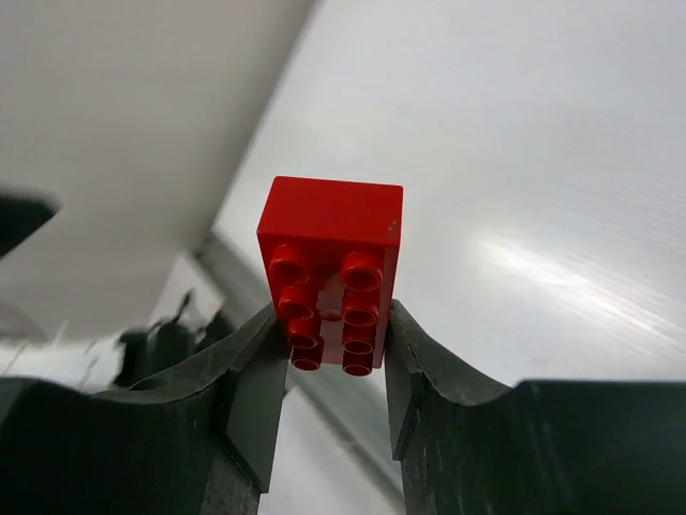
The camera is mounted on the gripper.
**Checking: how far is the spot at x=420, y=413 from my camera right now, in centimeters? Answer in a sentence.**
It's about 7.0 cm away.

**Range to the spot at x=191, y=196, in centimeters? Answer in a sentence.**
The spot at x=191, y=196 sits about 72.6 cm away.

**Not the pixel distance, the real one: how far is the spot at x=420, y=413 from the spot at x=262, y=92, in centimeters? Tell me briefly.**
About 74.3 cm apart.

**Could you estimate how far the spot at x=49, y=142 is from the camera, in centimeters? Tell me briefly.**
About 58.0 cm.

